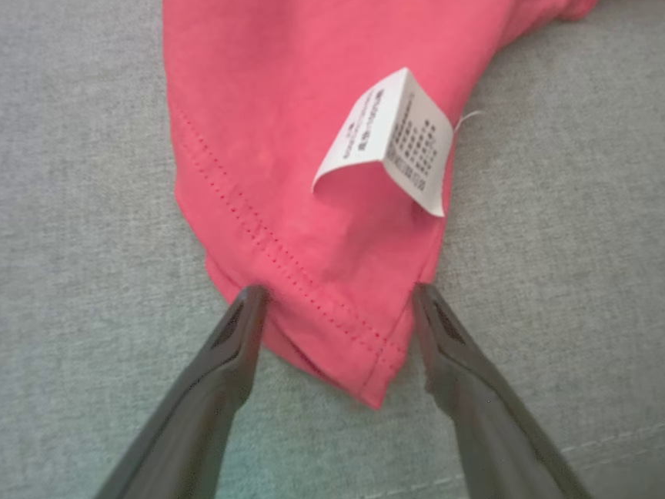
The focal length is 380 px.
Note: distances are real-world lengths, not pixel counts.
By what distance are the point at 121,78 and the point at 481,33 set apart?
0.133m

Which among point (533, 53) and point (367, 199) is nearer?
point (367, 199)

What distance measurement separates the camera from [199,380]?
0.073 meters

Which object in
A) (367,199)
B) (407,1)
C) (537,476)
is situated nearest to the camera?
(537,476)

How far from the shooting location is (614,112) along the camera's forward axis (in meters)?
0.140

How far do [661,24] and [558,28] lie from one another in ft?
0.140

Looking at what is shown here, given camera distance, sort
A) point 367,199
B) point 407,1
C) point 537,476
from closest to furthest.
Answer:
point 537,476 → point 367,199 → point 407,1

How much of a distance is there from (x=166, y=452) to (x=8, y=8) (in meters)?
0.200

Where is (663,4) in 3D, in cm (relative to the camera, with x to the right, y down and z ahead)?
(14.0, -10.4, 15.2)

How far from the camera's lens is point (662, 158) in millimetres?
134

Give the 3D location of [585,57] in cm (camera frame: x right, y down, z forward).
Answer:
(10.1, -7.7, 14.8)

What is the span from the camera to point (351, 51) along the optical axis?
0.129m

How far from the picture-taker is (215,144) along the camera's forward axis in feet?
0.388

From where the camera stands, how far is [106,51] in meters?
0.149

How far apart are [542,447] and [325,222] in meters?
0.075

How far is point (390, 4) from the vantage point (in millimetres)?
133

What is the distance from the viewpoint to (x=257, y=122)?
0.124 m

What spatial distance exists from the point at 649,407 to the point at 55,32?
256 mm

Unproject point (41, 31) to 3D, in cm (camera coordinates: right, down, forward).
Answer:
(-11.8, -8.9, 15.1)

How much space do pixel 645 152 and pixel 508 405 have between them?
0.125m

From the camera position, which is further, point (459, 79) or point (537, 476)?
point (459, 79)

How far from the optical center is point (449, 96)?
126 millimetres

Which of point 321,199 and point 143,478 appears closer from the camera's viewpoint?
point 143,478
